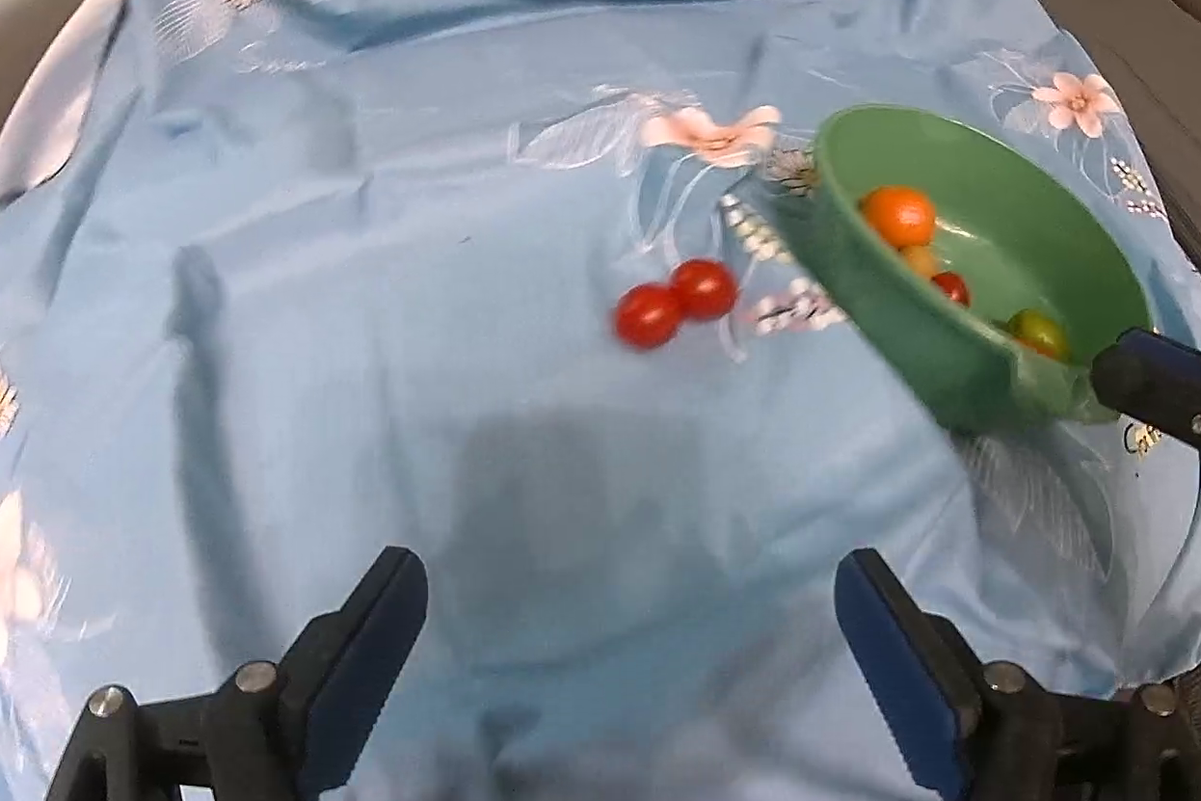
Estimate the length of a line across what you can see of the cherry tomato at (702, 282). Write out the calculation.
Real size ≈ 3.0 cm
Edges: (690, 259), (721, 316)
Size in the image = sqrt((721 - 690)^2 + (316 - 259)^2) = 65 px
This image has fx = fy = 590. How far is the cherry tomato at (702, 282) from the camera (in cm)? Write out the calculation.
Depth = focal length * real size / size in the image = 590 * 3.0 / 65 = 27.2 cm
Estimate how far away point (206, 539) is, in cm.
16.9
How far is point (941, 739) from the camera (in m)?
0.06
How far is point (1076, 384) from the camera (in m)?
0.18
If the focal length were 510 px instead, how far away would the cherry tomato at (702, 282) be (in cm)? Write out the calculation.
Depth = focal length * real size / size in the image = 510 * 3.0 / 65 = 23.5 cm
